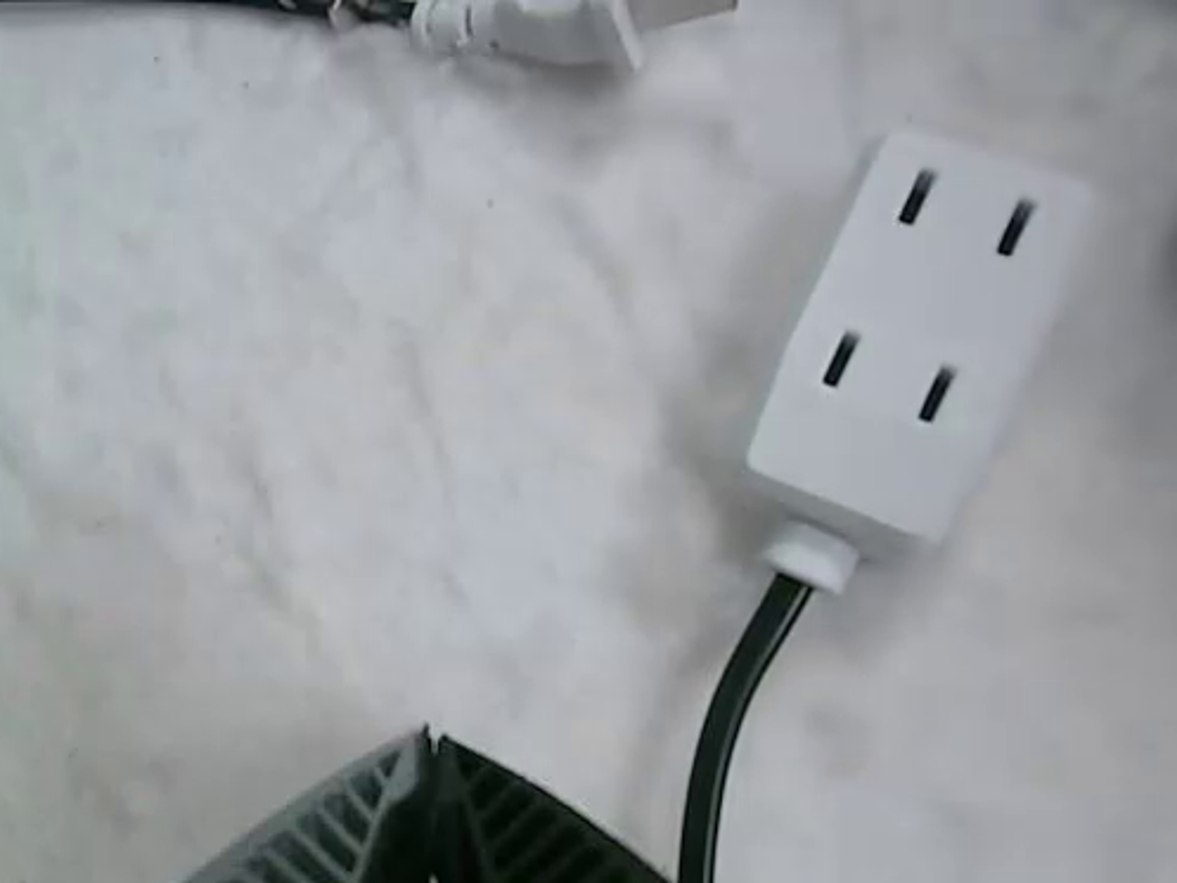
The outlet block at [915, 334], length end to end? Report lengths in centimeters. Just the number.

4.5

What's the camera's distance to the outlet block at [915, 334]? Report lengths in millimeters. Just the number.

121

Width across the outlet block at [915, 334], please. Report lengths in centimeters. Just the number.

2.5

